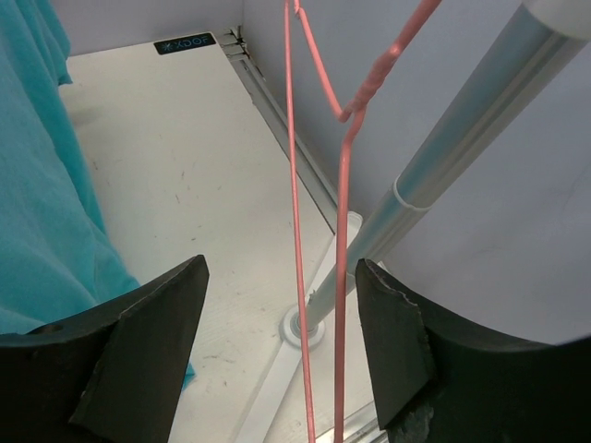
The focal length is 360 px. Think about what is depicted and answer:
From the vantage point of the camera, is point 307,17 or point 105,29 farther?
point 105,29

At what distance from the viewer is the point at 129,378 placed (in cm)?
8.0

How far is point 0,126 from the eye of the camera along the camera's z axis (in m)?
0.212

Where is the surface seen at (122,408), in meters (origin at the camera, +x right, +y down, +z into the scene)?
(-0.037, 0.039, 0.077)

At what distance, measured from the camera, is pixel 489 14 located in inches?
12.10

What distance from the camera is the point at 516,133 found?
325 mm

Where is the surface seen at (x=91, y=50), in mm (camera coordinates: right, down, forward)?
(-352, -305, 616)

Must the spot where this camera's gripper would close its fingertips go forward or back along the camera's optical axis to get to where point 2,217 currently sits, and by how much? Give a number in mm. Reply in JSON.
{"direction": "forward", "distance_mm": 32}

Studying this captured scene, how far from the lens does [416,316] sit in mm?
88

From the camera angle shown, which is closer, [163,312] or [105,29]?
[163,312]

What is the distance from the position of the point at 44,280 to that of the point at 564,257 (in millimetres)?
411

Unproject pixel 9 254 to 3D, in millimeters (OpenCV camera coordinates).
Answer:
(-141, 14, 177)

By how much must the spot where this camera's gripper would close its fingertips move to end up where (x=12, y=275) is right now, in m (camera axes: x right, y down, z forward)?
(-0.132, 0.007, 0.025)

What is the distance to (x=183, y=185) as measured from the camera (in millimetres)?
544

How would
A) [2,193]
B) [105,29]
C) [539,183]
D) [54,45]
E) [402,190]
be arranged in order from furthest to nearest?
1. [105,29]
2. [54,45]
3. [539,183]
4. [2,193]
5. [402,190]

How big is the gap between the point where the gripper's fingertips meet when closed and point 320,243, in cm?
39.6

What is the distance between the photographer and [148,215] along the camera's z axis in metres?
0.513

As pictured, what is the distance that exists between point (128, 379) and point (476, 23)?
0.380m

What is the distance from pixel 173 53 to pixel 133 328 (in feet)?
2.261

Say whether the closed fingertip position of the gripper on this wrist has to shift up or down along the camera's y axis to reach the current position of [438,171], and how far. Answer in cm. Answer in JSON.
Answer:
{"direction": "up", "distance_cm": 3.8}

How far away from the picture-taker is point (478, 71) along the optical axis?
0.108m

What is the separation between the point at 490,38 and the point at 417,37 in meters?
0.083

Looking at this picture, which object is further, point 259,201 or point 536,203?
point 259,201

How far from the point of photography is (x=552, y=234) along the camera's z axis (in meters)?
0.331

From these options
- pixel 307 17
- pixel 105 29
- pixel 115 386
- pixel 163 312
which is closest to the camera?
pixel 115 386

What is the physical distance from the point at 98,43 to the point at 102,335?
27.77 inches

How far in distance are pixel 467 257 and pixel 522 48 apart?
38.0cm
